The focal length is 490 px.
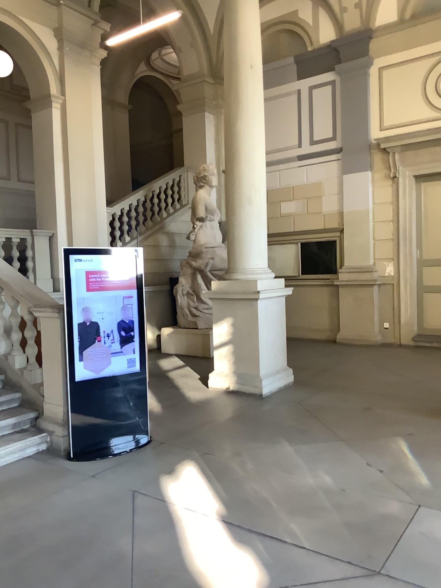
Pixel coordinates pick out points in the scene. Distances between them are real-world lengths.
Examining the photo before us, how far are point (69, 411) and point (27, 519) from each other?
1195mm

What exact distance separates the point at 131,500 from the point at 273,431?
173cm

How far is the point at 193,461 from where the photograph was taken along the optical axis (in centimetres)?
396

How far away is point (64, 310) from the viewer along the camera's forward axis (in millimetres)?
4398

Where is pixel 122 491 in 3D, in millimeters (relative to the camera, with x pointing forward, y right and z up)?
(3471, -697, -1454)

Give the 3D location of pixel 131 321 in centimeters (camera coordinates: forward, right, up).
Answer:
(458, -83, -32)

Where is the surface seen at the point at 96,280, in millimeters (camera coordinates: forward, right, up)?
(4379, -1107, 66)

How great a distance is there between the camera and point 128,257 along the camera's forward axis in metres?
4.59

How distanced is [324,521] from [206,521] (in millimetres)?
720

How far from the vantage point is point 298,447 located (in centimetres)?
419

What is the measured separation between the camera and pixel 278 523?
9.76 ft

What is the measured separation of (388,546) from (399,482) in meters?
0.83

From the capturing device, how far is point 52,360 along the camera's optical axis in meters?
4.47

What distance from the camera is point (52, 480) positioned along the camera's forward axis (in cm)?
371

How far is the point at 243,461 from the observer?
3932 millimetres

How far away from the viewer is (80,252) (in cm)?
434
